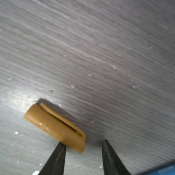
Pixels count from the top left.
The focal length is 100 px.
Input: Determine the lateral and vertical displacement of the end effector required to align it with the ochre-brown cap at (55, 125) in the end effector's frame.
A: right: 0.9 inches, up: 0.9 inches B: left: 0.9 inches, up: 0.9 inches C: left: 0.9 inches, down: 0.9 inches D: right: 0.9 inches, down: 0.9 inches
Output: B: left: 0.9 inches, up: 0.9 inches
